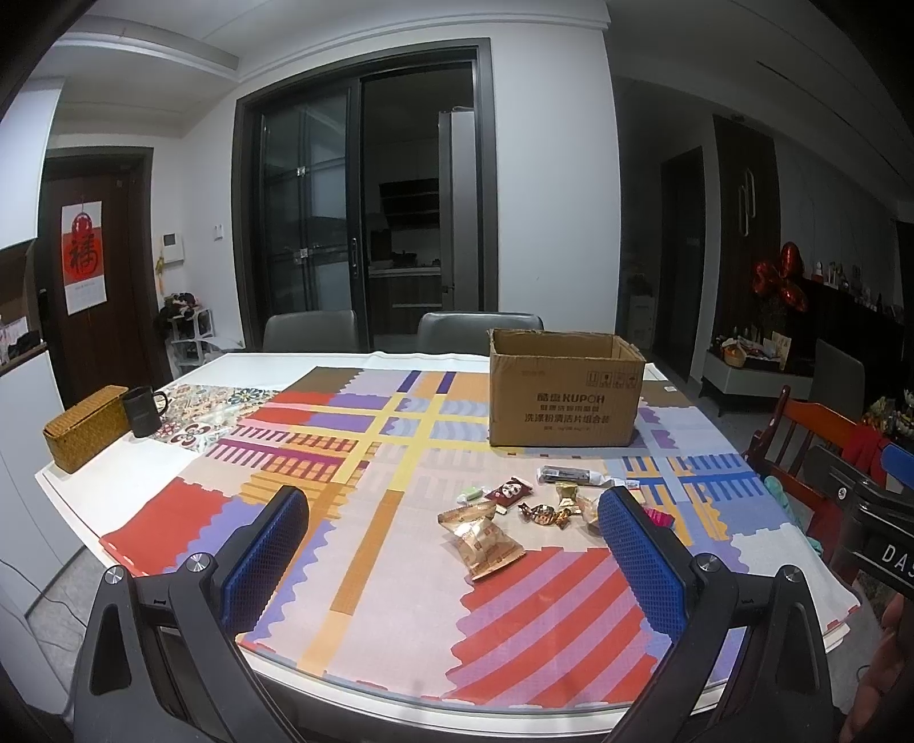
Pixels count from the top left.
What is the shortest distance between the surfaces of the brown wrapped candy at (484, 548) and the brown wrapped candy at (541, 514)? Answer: ~3.8 centimeters
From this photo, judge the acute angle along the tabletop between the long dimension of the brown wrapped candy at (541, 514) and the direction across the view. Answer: ~11°
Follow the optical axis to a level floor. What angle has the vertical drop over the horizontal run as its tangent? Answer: ~21°
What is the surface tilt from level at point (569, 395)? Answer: ~88°
